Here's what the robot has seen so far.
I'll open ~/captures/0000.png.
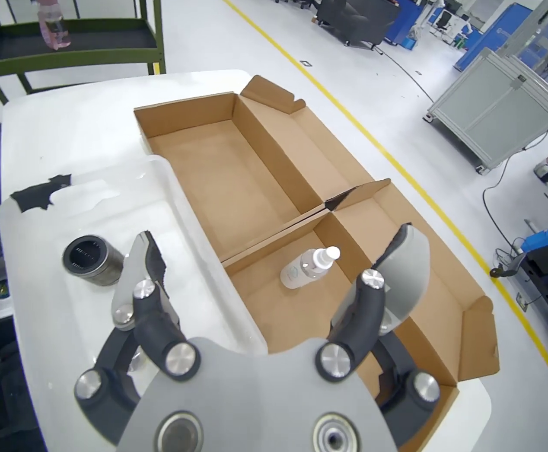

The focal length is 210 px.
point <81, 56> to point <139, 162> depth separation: 381 mm.
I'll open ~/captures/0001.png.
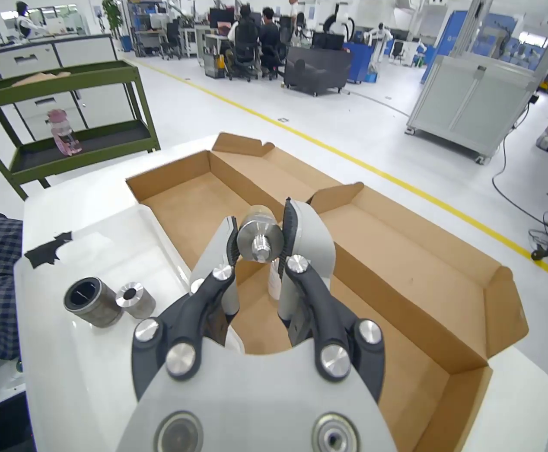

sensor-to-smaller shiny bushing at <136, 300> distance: 284 mm.
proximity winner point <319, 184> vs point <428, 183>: Point <319, 184>.
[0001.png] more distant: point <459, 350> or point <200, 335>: Point <459, 350>.
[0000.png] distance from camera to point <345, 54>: 2395 mm.
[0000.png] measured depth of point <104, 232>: 305 mm.
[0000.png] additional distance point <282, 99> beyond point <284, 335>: 201 mm.
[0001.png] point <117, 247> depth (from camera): 350 mm.
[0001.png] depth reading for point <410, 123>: 2210 mm.
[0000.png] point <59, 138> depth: 346 mm.
